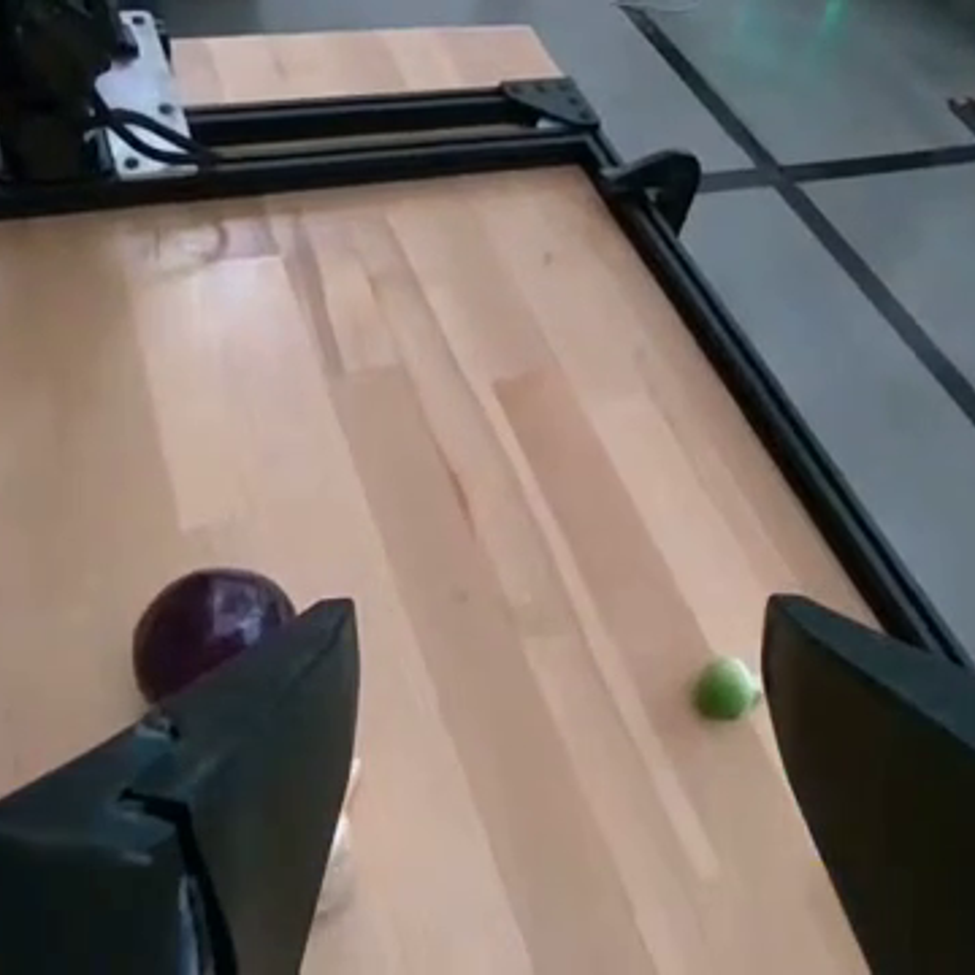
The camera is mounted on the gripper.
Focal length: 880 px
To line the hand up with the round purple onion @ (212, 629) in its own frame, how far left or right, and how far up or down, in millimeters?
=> Shift 118 mm to the left and 120 mm down.
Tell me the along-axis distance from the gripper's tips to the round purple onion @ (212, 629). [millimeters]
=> 216 mm ahead.
